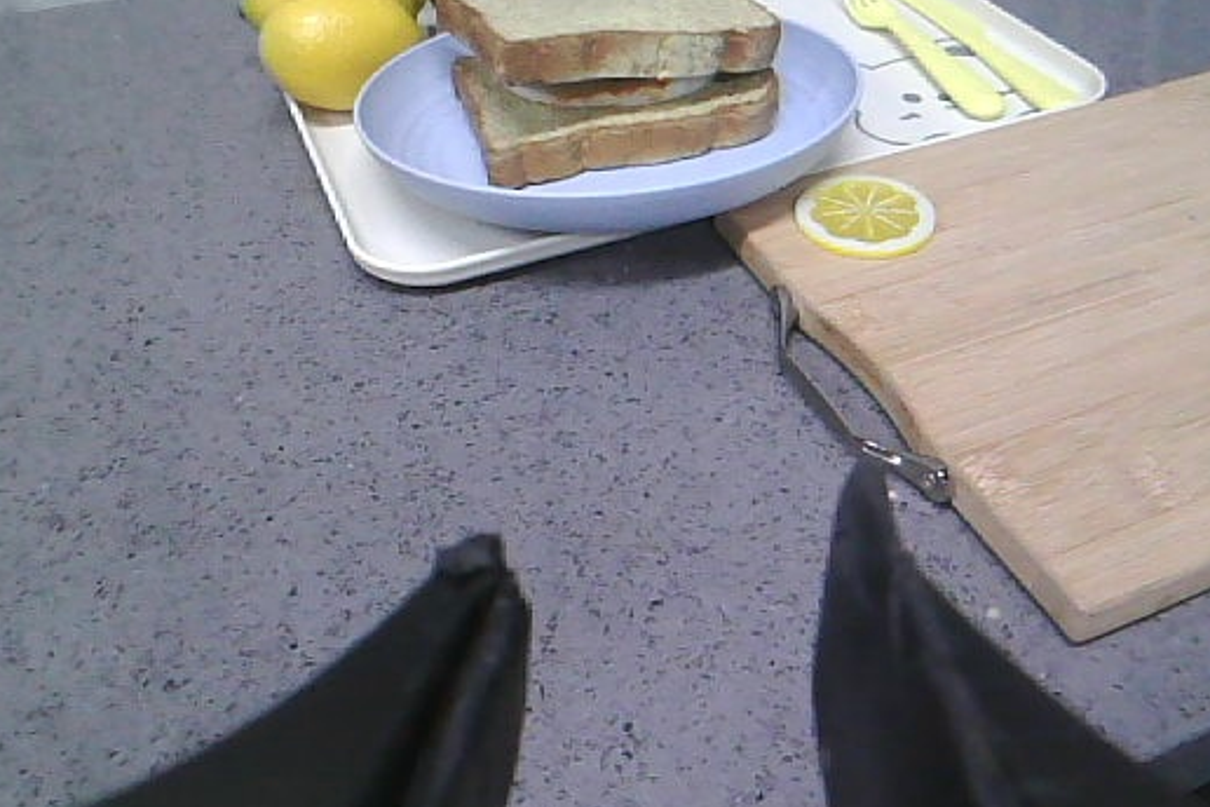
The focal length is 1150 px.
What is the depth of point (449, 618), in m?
0.099
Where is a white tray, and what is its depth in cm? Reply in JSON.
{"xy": [402, 240], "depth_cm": 48.6}
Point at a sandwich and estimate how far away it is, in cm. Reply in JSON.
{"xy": [585, 76], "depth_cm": 47.2}
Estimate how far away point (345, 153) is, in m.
0.541
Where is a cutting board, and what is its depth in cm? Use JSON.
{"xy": [1157, 341], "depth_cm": 41.2}
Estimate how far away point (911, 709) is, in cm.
9.7
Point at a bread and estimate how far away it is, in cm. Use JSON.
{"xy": [538, 141], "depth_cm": 48.0}
